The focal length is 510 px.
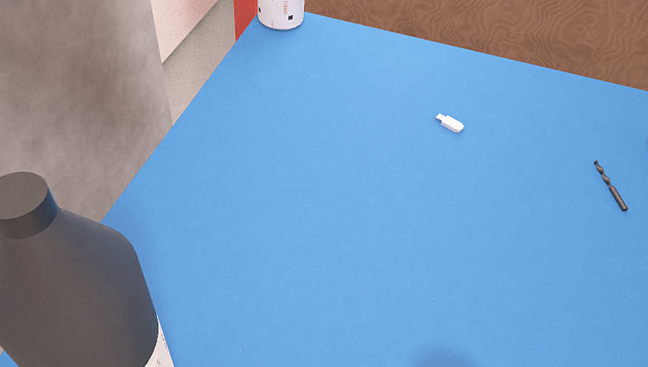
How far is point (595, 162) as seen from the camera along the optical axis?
75.5cm

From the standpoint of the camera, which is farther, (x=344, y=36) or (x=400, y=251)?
(x=344, y=36)

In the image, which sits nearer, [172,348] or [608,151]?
[172,348]

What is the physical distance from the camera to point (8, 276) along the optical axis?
0.262 meters

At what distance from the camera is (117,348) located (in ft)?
1.019

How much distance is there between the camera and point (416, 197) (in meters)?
0.685

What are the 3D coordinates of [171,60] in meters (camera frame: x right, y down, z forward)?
(-0.607, -0.487, 2.046)

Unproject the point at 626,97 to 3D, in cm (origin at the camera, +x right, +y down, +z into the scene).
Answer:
(51.6, -14.6, 87.7)

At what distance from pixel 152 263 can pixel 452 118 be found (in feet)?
1.608

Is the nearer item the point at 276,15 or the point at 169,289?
the point at 169,289

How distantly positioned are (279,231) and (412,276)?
168mm

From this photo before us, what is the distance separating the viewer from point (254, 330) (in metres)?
0.541

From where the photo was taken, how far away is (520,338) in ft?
1.841

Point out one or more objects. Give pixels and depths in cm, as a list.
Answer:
- plug [450, 123]: 78.0 cm

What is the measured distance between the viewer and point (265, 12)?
2.956ft

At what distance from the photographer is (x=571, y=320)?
581 mm

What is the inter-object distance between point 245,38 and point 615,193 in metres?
0.631

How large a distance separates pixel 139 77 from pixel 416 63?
598 millimetres
